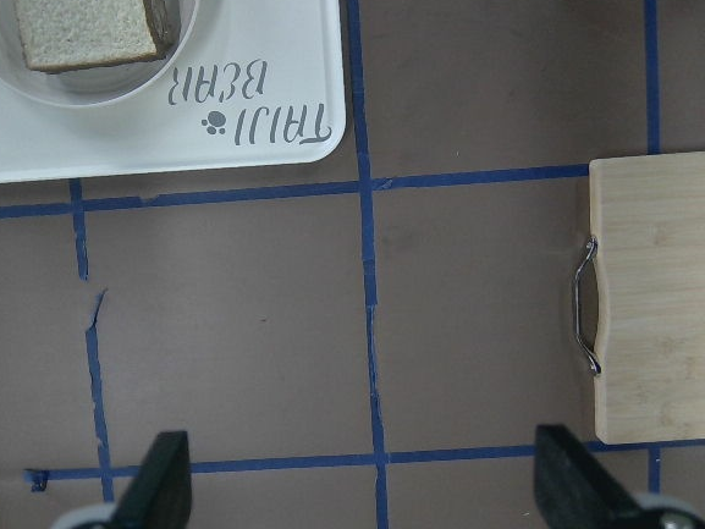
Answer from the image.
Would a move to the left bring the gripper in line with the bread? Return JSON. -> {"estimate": true}
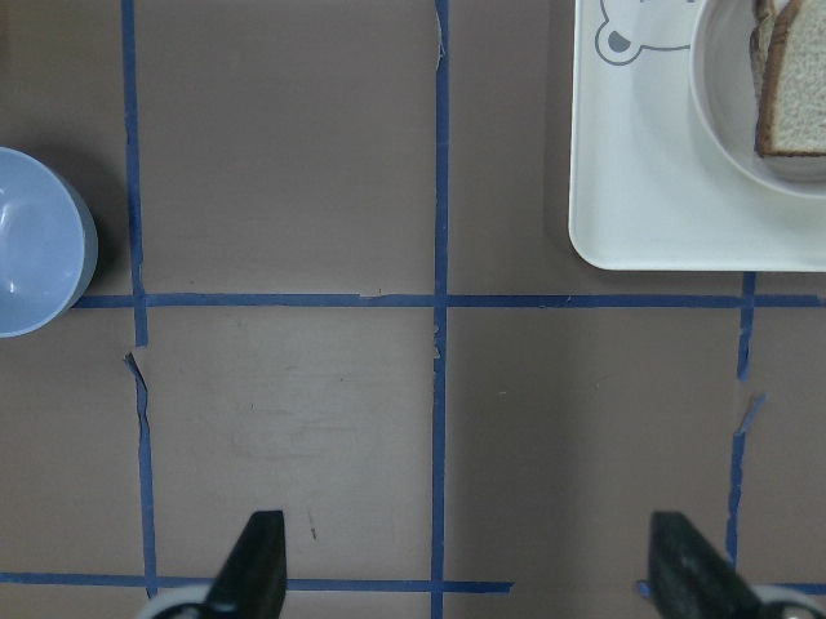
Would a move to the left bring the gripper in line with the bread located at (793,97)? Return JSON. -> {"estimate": false}
